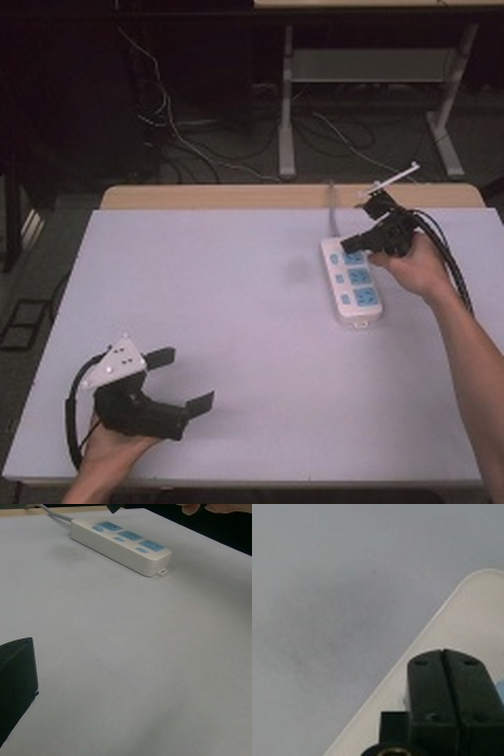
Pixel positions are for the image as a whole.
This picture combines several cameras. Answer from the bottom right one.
The spot at <295, 577> to the spot at <329, 595>, how far (millimeters)?
Answer:
20
Which is closer to the camera if you compare the spot at <442, 627> and the spot at <329, 595>?
Answer:
spot at <442, 627>
Based on this photo, what's the distance between the spot at <275, 654> and the spot at <442, 627> (millimeters)?
Answer:
79
I'd like to know the distance between the spot at <297, 553> and the spot at <275, 603>. Answer in millimeters.
Answer:
27
Camera-to-spot at <271, 658> range (millimeters)?
Answer:
191
What's the distance to the spot at <275, 603> from the camera position (millimeters)?
Answer:
202
Find the distance between the spot at <297, 553> and the camera. Answer in millimeters.
Answer:
211
What's the z-distance of the spot at <275, 654> from the camera (millimeters)?
Answer:
191
